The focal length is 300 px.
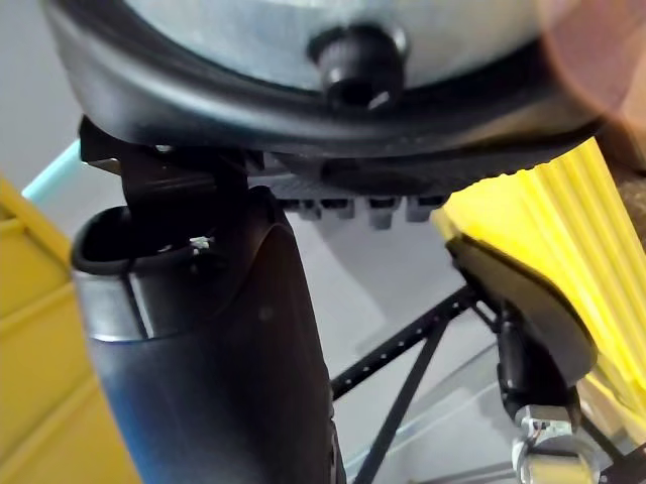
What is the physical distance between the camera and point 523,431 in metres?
0.33

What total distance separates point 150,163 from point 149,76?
2.0cm

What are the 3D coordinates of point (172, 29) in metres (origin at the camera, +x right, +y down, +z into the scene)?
(-0.023, -0.031, 0.044)

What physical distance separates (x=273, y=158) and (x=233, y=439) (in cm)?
5.8

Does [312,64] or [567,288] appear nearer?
[312,64]

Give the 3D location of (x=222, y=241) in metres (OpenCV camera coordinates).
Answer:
(-0.020, -0.001, 0.057)

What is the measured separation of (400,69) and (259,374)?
0.198ft

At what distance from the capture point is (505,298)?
0.30 meters

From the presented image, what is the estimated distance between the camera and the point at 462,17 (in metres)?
0.04

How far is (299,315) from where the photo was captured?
7.5 centimetres

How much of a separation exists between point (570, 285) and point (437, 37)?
0.29 metres

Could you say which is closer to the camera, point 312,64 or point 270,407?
point 312,64

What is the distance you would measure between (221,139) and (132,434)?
6.0 cm

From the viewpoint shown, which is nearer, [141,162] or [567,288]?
[141,162]

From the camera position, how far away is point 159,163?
0.06 m

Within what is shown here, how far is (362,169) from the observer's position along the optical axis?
0.06 metres

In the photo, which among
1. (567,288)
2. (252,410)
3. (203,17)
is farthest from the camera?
(567,288)

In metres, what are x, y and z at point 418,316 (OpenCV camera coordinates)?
(0.218, 0.171, 0.747)

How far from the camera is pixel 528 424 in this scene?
318 mm

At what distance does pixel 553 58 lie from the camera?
4.6 centimetres

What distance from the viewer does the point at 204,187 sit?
0.06 m

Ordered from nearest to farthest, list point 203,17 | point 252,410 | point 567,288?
point 203,17 → point 252,410 → point 567,288

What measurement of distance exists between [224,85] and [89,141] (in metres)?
0.04
